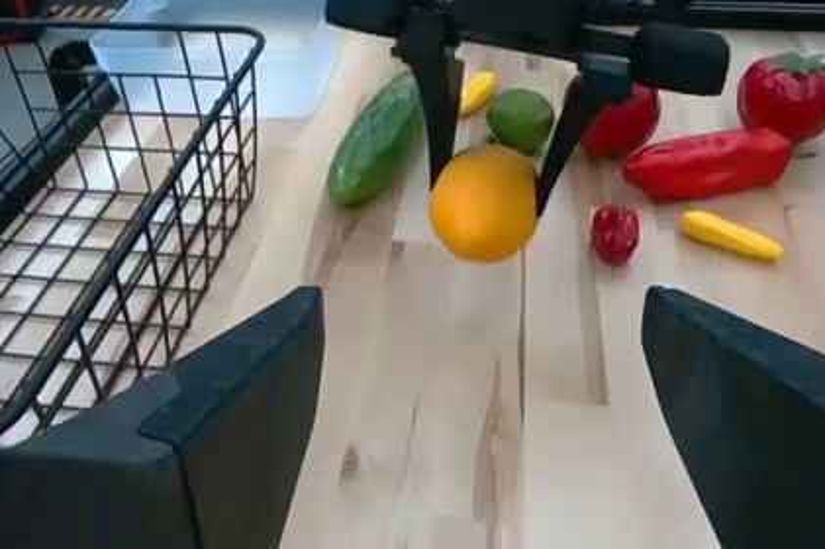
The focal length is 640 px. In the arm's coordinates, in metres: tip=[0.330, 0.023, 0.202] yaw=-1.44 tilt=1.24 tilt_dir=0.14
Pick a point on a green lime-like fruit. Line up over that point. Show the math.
Green lime-like fruit: at (522, 110)
Spot straight below the gripper: below the picture
Gap right in the picture ~ 0.056 m
Gap up in the picture ~ 0.338 m
Picture right, in the arm's axes = (cos(yaw), sin(yaw)) = (cos(-1.44), sin(-1.44)) = (0.130, -0.991)
Picture up, in the arm's axes = (-sin(yaw), cos(yaw)) = (0.991, 0.130)
Move = gap right * picture right + gap up * picture up = 0.056 * (0.130, -0.991) + 0.338 * (0.991, 0.130) = (0.342, -0.012) m
New position = tip + move = (0.330, 0.023) + (0.342, -0.012) = (0.672, 0.011) m
Length of the move = sqrt(0.342**2 + (-0.012)**2) = 0.342 m
Already lined up (within 0.02 m)? 0.342 >= 0.02, so no
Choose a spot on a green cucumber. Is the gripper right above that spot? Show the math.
Green cucumber: at (387, 128)
Spot straight below the gripper: below the picture
Gap right in the picture ~ -0.045 m
Gap up in the picture ~ 0.321 m
Picture right, in the arm's axes = (cos(yaw), sin(yaw)) = (cos(-1.44), sin(-1.44)) = (0.130, -0.991)
Picture up, in the arm's axes = (-sin(yaw), cos(yaw)) = (0.991, 0.130)
Move = gap right * picture right + gap up * picture up = -0.045 * (0.130, -0.991) + 0.321 * (0.991, 0.130) = (0.312, 0.086) m
New position = tip + move = (0.330, 0.023) + (0.312, 0.086) = (0.642, 0.109) m
Length of the move = sqrt(0.312**2 + 0.086**2) = 0.324 m
Lined up (within 0.02 m)? 0.324 >= 0.02, so no
